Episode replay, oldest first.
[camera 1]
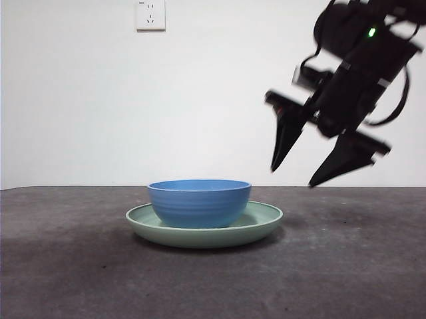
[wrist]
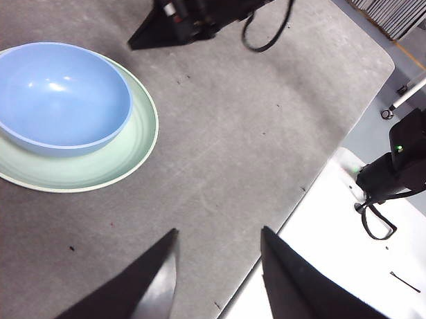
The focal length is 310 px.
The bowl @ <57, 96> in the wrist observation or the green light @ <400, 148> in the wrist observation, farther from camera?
the green light
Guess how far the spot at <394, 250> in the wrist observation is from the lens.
about 0.48 m
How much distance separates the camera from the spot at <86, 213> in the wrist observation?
about 0.33 m
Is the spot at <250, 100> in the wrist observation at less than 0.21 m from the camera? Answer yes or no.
no
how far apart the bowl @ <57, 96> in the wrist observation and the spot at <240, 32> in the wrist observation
about 0.38 m
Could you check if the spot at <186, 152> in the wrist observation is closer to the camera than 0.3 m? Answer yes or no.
no
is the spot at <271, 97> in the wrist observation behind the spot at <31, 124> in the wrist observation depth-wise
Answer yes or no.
yes
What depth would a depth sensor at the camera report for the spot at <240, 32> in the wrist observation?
about 0.62 m
